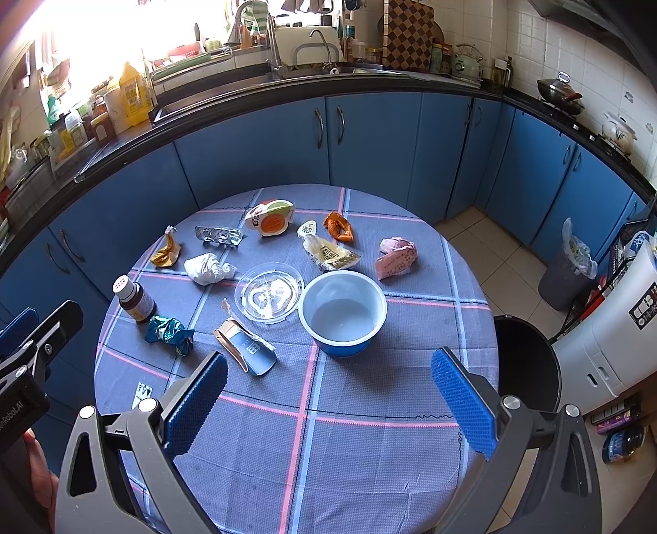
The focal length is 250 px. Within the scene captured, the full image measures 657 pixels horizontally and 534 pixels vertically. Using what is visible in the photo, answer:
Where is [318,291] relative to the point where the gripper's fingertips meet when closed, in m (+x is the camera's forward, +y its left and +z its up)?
(0.137, 0.012, 0.023)

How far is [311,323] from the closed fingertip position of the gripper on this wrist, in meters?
0.136

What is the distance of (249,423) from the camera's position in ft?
0.705

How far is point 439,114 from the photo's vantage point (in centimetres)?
70.8

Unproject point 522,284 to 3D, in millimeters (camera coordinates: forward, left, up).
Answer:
(1007, -990, -26)

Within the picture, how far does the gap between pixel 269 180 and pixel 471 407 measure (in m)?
0.624

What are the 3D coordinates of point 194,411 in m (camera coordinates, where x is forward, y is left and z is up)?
(0.074, 0.050, -0.049)

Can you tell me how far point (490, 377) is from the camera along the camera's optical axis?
225 mm

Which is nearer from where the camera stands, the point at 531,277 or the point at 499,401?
the point at 499,401

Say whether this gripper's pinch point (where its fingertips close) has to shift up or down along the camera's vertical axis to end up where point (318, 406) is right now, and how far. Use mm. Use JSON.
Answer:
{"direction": "down", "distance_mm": 89}

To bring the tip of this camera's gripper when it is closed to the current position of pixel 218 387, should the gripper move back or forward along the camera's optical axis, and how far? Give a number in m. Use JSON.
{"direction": "back", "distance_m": 0.034}

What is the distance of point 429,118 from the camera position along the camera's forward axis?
0.705 m

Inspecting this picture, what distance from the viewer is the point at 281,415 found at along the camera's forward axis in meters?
0.220

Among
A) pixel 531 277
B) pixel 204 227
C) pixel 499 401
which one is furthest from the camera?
pixel 531 277

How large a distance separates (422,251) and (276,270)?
207 mm

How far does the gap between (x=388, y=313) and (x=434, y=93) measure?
0.811 meters

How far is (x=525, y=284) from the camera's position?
100.6 centimetres

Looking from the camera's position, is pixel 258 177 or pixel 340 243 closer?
pixel 340 243

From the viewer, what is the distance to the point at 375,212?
0.402 metres

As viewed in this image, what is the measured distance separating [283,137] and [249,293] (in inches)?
16.16

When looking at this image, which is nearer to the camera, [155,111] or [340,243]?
[340,243]

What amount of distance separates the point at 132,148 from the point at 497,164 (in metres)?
1.568

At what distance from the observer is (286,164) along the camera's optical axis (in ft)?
1.910

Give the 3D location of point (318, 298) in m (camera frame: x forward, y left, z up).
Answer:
(0.270, 0.011, -0.021)

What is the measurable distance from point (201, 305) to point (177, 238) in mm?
174

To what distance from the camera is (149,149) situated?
0.364 m

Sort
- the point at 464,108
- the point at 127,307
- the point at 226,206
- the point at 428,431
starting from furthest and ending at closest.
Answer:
the point at 464,108 → the point at 226,206 → the point at 127,307 → the point at 428,431
